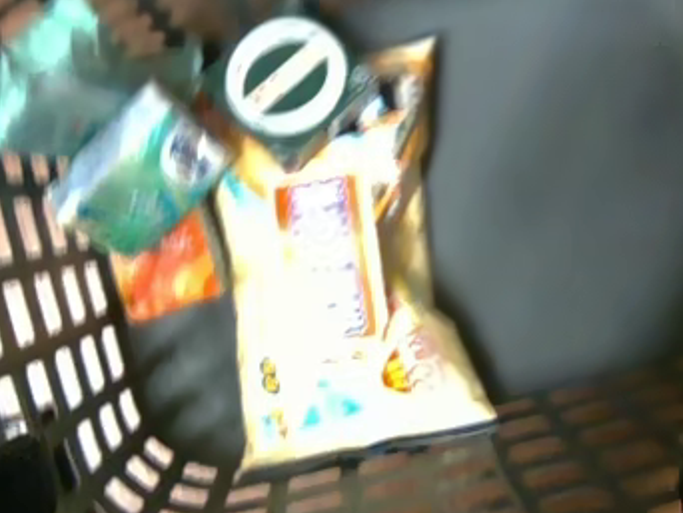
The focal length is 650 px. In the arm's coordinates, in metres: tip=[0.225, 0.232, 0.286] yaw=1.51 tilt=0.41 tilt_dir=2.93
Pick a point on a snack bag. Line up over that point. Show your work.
Snack bag: pixel (330, 292)
Spot straight below the gripper: (332, 289)
Error right in the image ~ -0.001 m
Error up in the image ~ -0.001 m
Image right, in the arm's axes = (cos(yaw), sin(yaw)) = (cos(1.51), sin(1.51)) = (0.061, 0.998)
Image up, in the arm's axes = (-sin(yaw), cos(yaw)) = (-0.998, 0.061)
Move = error right * image right + error up * image up = -0.001 * (0.061, 0.998) + (-0.001) * (-0.998, 0.061) = (0.001, -0.001) m
New position = tip + move = (0.225, 0.232) + (0.001, -0.001) = (0.226, 0.231) m
Length of the move = sqrt(0.001**2 + (-0.001)**2) = 0.001 m
Lined up before the move (within 0.02 m)? 0.001 < 0.02, so yes
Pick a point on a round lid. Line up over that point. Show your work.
Round lid: pixel (284, 74)
Spot straight below the gripper: (332, 289)
Error right in the image ~ -0.024 m
Error up in the image ~ 0.105 m
Image right, in the arm's axes = (cos(yaw), sin(yaw)) = (cos(1.51), sin(1.51)) = (0.061, 0.998)
Image up, in the arm's axes = (-sin(yaw), cos(yaw)) = (-0.998, 0.061)
Move = error right * image right + error up * image up = -0.024 * (0.061, 0.998) + 0.105 * (-0.998, 0.061) = (-0.106, -0.018) m
New position = tip + move = (0.225, 0.232) + (-0.106, -0.018) = (0.119, 0.214) m
Length of the move = sqrt((-0.106)**2 + (-0.018)**2) = 0.108 m
Lined up before the move (within 0.02 m)? 0.108 >= 0.02, so no
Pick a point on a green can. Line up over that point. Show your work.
Green can: pixel (130, 174)
Spot straight below the gripper: (332, 289)
Error right in the image ~ -0.089 m
Error up in the image ~ 0.054 m
Image right, in the arm's axes = (cos(yaw), sin(yaw)) = (cos(1.51), sin(1.51)) = (0.061, 0.998)
Image up, in the arm's axes = (-sin(yaw), cos(yaw)) = (-0.998, 0.061)
Move = error right * image right + error up * image up = -0.089 * (0.061, 0.998) + 0.054 * (-0.998, 0.061) = (-0.059, -0.086) m
New position = tip + move = (0.225, 0.232) + (-0.059, -0.086) = (0.166, 0.146) m
Length of the move = sqrt((-0.059)**2 + (-0.086)**2) = 0.104 m
Lined up before the move (within 0.02 m)? 0.104 >= 0.02, so no
